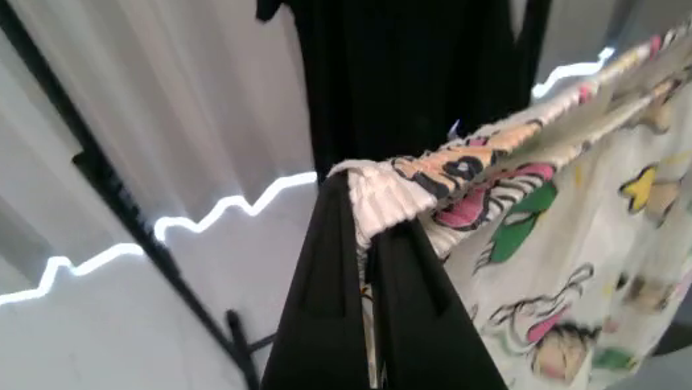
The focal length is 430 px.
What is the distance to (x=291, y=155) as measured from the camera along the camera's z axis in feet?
4.401

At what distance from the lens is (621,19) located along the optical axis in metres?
1.527

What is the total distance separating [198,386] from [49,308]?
545 millimetres

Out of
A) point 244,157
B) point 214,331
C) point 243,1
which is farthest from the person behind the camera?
point 244,157

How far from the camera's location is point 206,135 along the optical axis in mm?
1201

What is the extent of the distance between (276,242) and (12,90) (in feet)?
2.507

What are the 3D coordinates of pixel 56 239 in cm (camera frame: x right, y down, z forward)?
(-84.1, 13.1, 118.6)

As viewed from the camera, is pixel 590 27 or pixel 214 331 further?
pixel 590 27

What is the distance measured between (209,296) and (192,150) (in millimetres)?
424

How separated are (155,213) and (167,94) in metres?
0.406

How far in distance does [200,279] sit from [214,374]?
0.293 m

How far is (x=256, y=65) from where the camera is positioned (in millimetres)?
1132

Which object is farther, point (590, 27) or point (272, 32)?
point (590, 27)

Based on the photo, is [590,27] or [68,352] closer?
[68,352]

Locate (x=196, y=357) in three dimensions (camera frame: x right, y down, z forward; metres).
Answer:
(-0.385, 0.417, 1.075)

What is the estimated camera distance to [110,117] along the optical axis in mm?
1076

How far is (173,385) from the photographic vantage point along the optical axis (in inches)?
40.47

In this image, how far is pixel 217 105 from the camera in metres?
1.145

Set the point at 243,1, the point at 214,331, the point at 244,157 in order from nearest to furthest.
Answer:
1. the point at 214,331
2. the point at 243,1
3. the point at 244,157

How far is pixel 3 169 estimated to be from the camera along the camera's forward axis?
1.021m

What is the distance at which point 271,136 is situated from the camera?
50.20 inches

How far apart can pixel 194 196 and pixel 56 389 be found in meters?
0.616

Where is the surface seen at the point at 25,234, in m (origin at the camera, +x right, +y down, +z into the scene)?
(-0.907, 0.113, 1.151)
